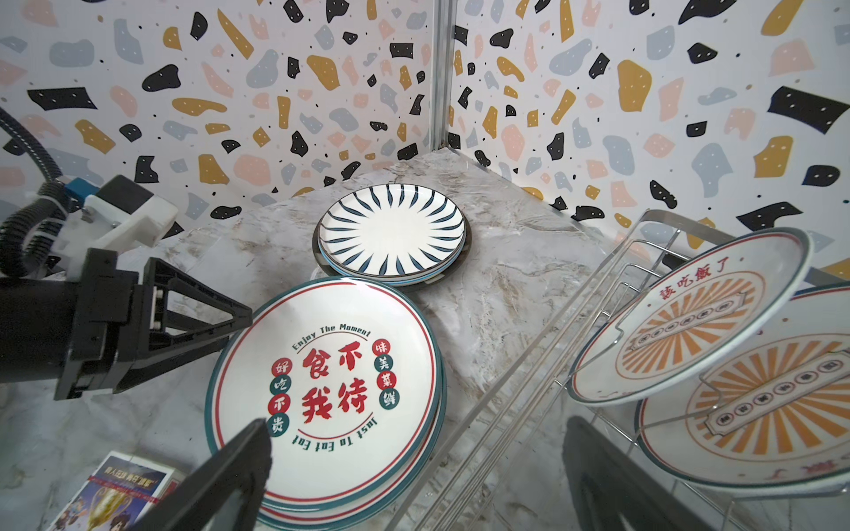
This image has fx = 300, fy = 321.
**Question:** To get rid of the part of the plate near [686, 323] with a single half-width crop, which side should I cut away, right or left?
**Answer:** right

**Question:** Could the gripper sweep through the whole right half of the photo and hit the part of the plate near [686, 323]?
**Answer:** yes

